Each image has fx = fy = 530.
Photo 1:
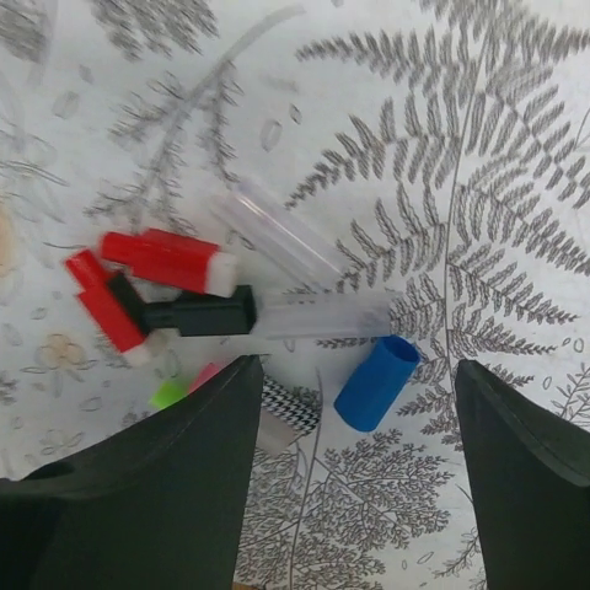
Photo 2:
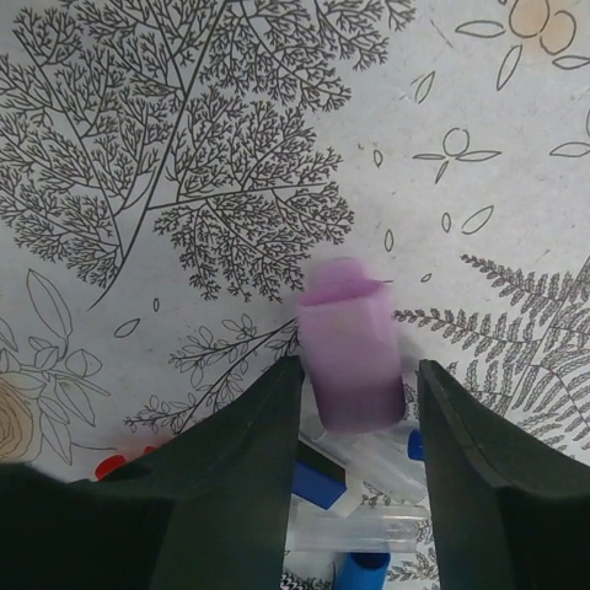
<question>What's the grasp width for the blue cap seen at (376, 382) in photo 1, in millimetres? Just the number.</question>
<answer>16</answer>
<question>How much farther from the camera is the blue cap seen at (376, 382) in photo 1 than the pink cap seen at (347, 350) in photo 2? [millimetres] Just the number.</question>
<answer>30</answer>
